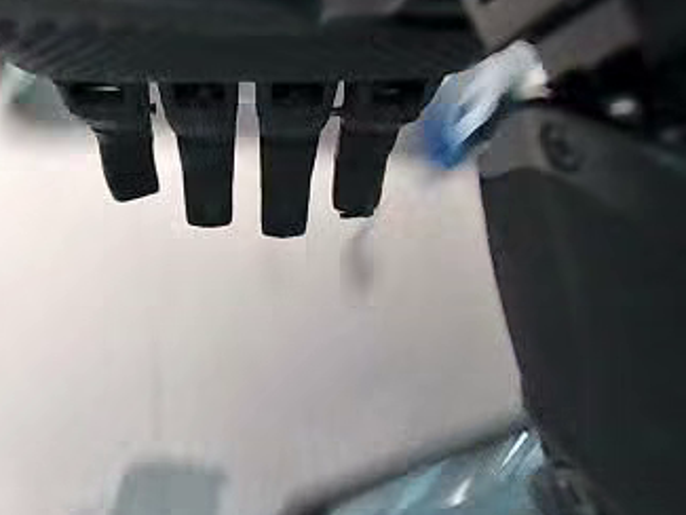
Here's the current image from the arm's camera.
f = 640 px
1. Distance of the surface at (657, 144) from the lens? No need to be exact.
6cm
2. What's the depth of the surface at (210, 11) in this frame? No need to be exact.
6cm
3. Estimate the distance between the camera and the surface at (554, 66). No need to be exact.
7cm
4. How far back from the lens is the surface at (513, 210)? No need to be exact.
7cm
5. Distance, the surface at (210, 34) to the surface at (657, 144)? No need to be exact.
5cm
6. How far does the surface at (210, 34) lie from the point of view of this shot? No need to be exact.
7cm
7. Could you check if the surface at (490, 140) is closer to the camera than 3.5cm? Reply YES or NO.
NO
